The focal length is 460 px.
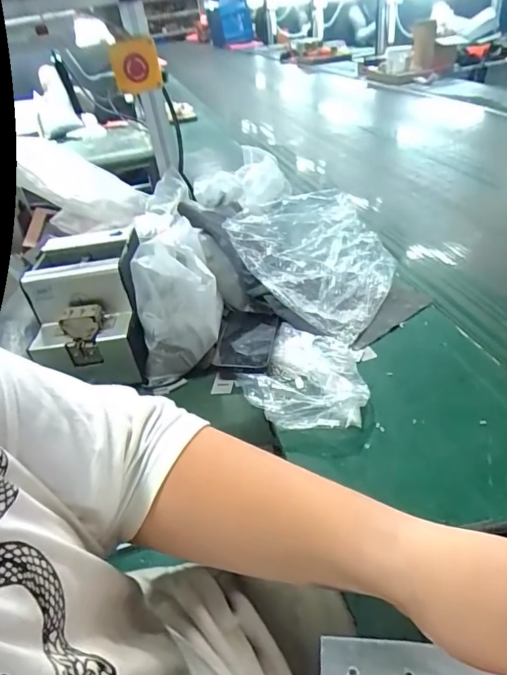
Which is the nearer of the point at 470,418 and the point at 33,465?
the point at 33,465

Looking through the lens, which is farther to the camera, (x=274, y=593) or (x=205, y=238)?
(x=205, y=238)

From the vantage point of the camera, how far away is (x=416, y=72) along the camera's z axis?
234.2 cm

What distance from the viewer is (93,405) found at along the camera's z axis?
0.33 m

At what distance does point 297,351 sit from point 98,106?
211.8 cm

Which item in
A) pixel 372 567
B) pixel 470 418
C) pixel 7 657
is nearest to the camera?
pixel 7 657

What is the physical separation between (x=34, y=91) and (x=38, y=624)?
240.8cm

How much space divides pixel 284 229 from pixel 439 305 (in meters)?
0.27

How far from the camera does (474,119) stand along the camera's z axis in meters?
1.87

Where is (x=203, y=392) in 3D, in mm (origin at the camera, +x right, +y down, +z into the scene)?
(-64, 70, 583)

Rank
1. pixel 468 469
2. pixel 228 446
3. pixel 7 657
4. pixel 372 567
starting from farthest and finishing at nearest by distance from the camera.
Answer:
1. pixel 468 469
2. pixel 228 446
3. pixel 372 567
4. pixel 7 657

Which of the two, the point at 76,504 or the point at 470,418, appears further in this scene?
the point at 470,418

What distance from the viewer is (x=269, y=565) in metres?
0.30

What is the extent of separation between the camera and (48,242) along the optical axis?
67.4 centimetres

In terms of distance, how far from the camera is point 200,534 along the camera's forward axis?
31.8 cm

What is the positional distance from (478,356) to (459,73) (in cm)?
244.5

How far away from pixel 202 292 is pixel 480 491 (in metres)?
0.38

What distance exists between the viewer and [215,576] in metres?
0.49

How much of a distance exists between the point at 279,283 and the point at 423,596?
20.31 inches

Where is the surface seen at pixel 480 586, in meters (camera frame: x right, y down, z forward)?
(0.119, 0.131, 0.238)

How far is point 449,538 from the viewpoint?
26.2cm

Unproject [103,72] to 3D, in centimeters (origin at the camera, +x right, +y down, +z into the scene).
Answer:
(-66.8, -117.8, 207.2)

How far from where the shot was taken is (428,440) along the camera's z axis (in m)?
0.48
